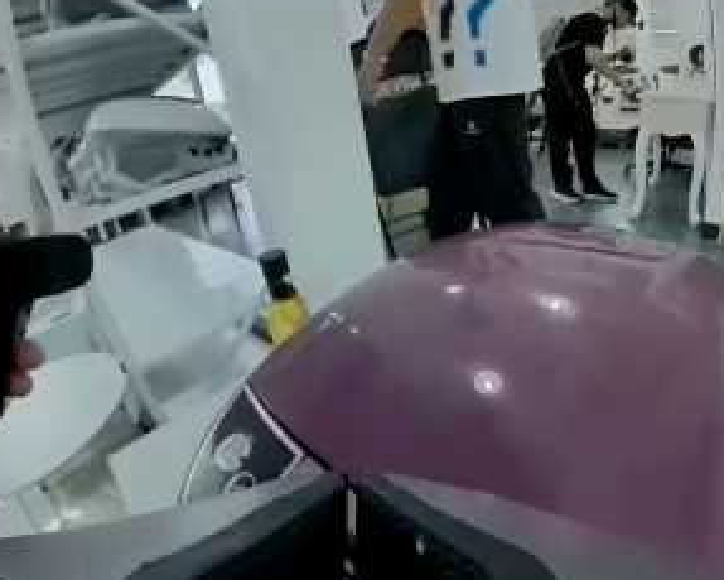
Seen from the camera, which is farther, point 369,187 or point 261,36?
point 369,187

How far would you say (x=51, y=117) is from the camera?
121.3 cm

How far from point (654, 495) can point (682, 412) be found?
0.04 meters

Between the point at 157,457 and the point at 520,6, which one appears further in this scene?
the point at 520,6

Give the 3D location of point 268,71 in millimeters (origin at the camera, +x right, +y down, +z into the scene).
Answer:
(-199, -472, 742)

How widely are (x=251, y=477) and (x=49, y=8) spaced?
44.82 inches

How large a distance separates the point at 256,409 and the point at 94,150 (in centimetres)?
98.4

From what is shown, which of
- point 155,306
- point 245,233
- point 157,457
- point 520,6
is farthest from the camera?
point 245,233

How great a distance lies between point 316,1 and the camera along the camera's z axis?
28.81 inches

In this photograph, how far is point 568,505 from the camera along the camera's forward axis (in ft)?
0.32

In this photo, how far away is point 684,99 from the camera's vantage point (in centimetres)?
162.6

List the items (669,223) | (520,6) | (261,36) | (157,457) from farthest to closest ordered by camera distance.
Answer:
(669,223) > (520,6) > (261,36) > (157,457)

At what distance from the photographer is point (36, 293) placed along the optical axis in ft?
0.47

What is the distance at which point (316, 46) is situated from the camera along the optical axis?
769mm

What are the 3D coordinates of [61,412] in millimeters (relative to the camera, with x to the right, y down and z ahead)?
(-677, 278, 703)

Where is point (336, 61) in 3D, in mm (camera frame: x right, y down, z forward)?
(-56, -530, 804)

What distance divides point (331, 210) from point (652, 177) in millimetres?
3105

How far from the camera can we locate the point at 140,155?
818mm

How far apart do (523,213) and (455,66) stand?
45.9cm

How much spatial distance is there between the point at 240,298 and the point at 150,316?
325mm

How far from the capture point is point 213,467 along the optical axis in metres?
0.15

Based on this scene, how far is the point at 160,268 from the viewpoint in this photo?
5.220ft

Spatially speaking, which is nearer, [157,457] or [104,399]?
[157,457]
